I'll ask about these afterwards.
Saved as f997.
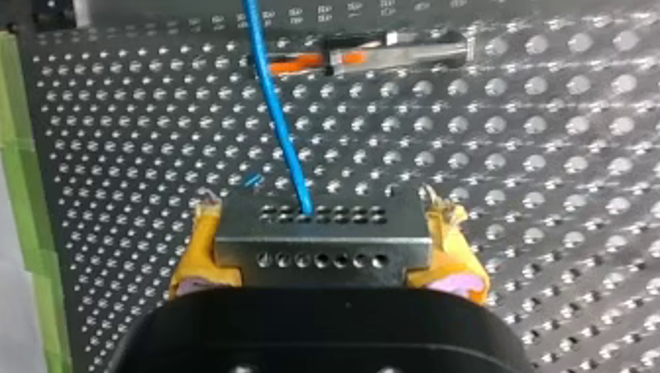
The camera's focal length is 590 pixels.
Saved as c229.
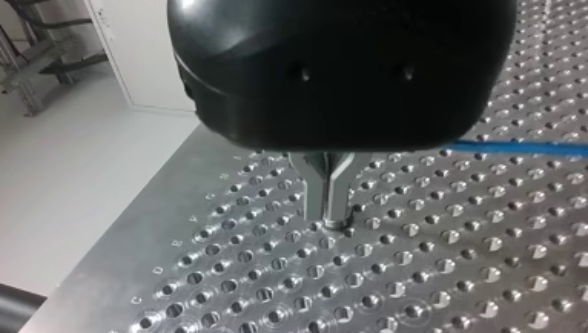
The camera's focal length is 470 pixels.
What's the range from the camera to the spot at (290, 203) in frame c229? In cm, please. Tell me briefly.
The depth of the spot at (290, 203) in frame c229 is 27.9 cm.
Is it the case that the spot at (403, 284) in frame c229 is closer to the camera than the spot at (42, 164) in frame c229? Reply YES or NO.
YES.
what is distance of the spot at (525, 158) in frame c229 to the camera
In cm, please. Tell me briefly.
The spot at (525, 158) in frame c229 has a depth from the camera of 28.5 cm.
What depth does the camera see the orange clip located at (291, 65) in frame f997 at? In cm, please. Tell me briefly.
The orange clip located at (291, 65) in frame f997 sits 36.7 cm from the camera.
